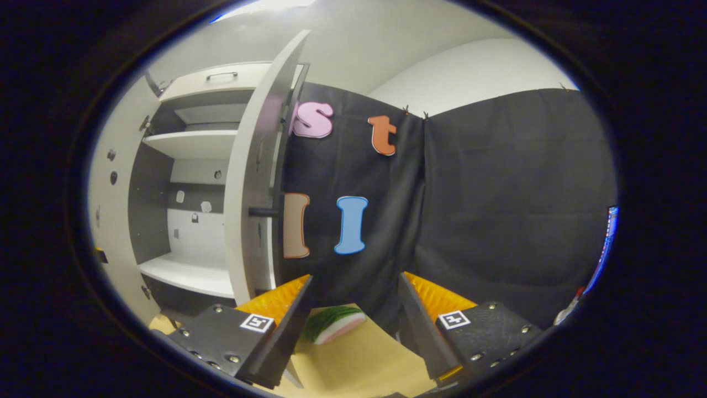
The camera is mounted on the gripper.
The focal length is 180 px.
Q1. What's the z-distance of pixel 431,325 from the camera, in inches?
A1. About 2.5 inches

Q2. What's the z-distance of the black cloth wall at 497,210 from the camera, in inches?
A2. About 24.7 inches

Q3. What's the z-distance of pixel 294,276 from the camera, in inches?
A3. About 28.1 inches

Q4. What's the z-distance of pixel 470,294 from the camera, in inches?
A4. About 25.6 inches

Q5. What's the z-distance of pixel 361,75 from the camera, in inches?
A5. About 64.8 inches

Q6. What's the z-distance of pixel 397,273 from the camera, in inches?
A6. About 37.8 inches

